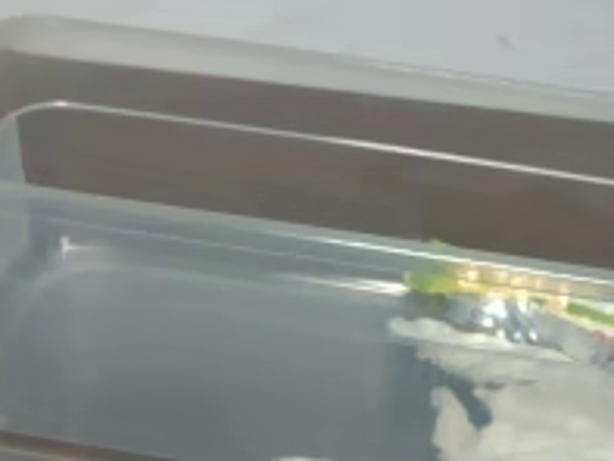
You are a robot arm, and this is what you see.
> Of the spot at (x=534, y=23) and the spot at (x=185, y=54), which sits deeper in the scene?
The spot at (x=534, y=23)
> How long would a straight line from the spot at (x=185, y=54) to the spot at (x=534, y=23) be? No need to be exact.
About 254 mm
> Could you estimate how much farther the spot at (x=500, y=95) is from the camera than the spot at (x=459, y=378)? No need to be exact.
About 83 mm
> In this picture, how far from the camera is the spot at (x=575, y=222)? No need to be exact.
About 391 mm
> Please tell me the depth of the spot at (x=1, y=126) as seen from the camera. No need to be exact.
About 388 mm
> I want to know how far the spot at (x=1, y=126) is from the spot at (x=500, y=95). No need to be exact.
About 186 mm
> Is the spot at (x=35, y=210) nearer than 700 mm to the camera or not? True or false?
True
